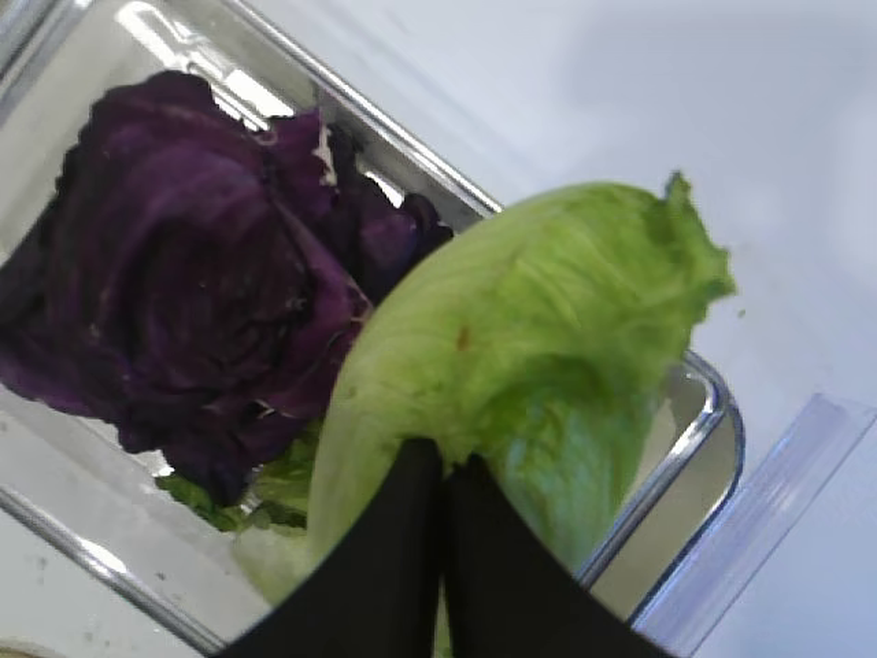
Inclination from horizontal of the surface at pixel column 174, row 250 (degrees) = 19
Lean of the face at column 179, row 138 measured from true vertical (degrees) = 76
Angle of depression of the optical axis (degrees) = 85
